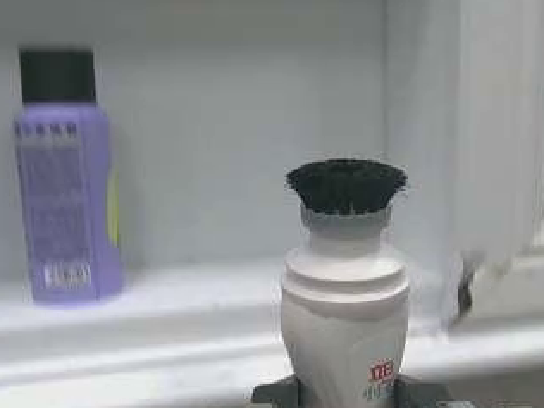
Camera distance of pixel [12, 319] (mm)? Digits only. 316
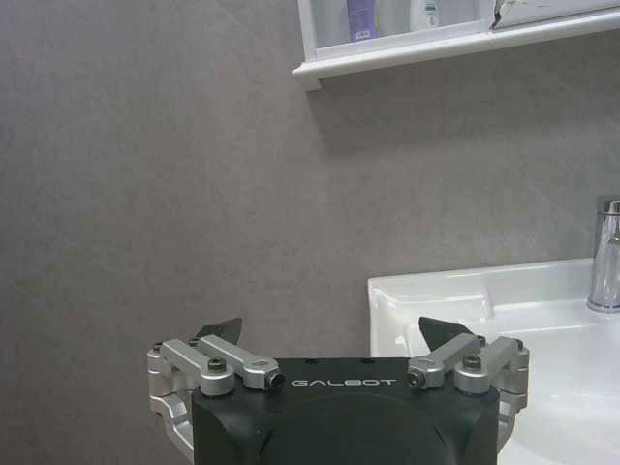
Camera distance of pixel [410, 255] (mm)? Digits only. 722
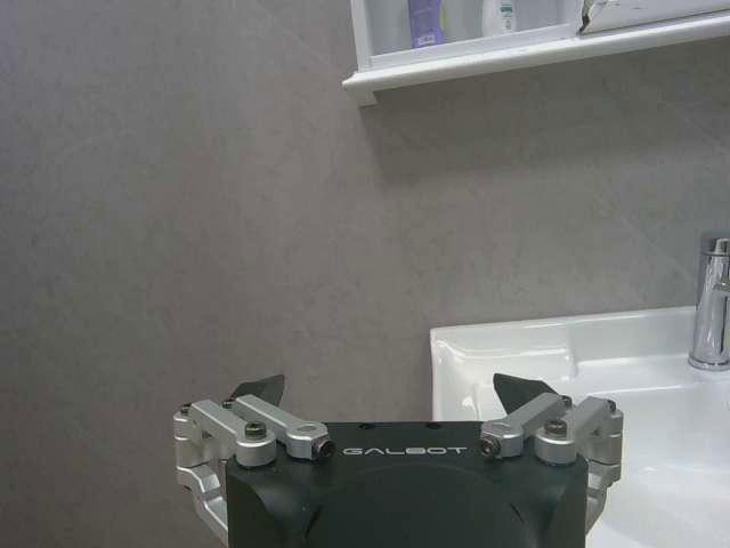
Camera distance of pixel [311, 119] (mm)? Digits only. 684
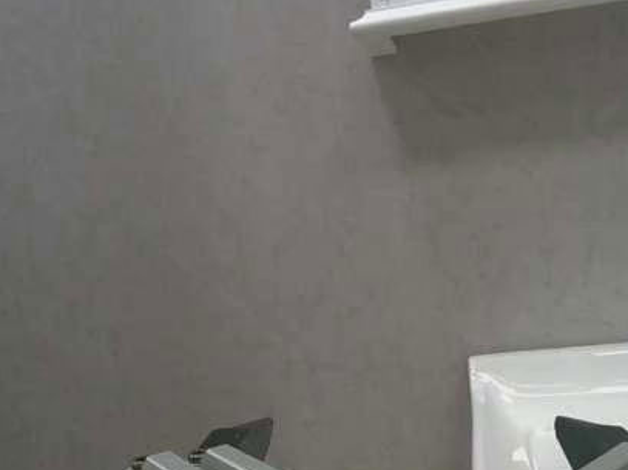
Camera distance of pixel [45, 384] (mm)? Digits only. 817
